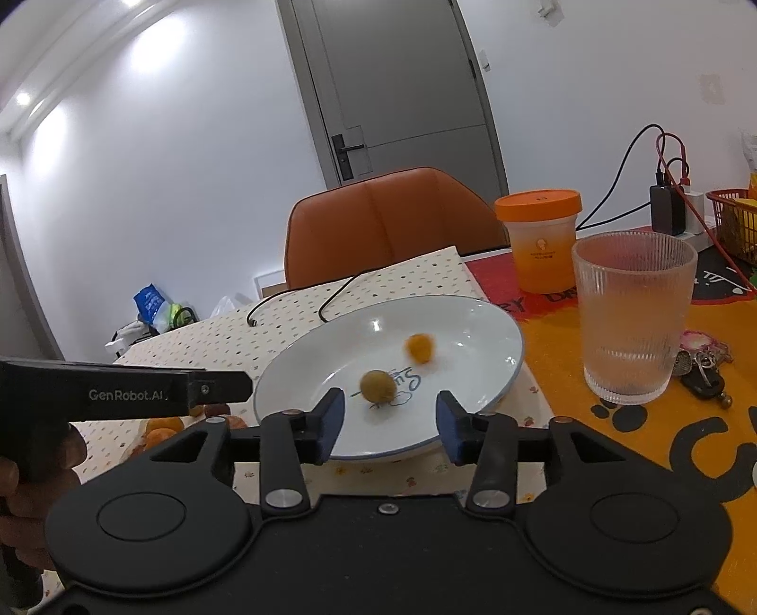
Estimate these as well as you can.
Cropping in from just one edge, from which edge, bottom or top, would the orange-lidded cup survive longer than the small orange fruit near 420,348? -> bottom
If the image were cropped to keep only x >= width / 2, would the orange-lidded cup be cut out? -> no
If the orange-lidded cup were knocked straight sideways toward the farther of the photo's left and right edges, which edge would it head for, right or left? -> left
